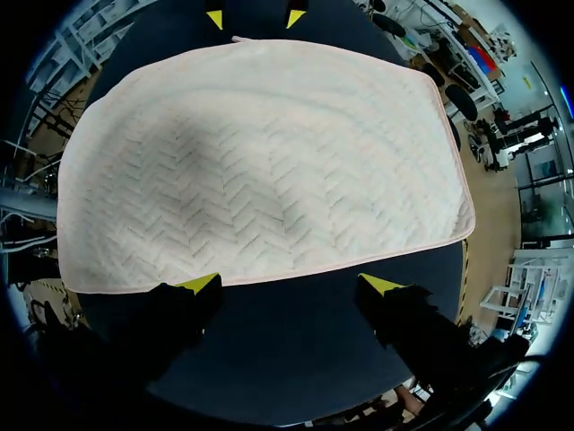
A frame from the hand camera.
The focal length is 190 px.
Input: What is the distance between the point at [378, 194] and the towel located at [260, 171], measured point to point? Tell me briefly.
Output: 0.138 m
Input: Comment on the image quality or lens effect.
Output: Fisheye distortion with dark corners
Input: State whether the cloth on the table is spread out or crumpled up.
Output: Spread out, mostly flat
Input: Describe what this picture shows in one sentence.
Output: A fisheye view shows a pale quilted cloth with pink edging spread on a dark round table, with black and yellow gripper parts around it and a cluttered workspace in the background.
Input: Would you say the point at [228, 246] is behind the point at [279, 57], depth-wise, from the camera's view?
Output: Nope.
Input: Compute the depth of the towel located at [260, 171] in camera coordinates. Tell me briefly.
Output: Roughly 0.190 m.
